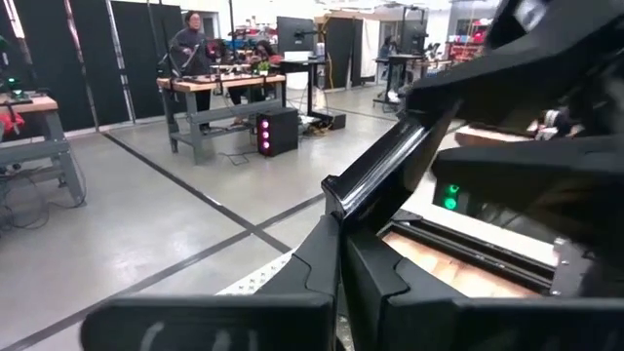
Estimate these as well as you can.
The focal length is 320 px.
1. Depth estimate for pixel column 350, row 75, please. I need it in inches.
223.7in
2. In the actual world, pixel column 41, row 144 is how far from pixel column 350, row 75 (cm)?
457.3cm
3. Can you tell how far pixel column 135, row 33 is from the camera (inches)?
180.8in
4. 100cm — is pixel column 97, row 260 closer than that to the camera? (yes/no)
no
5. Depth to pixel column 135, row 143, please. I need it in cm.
417.1cm
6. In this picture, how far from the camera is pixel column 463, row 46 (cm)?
520.2cm
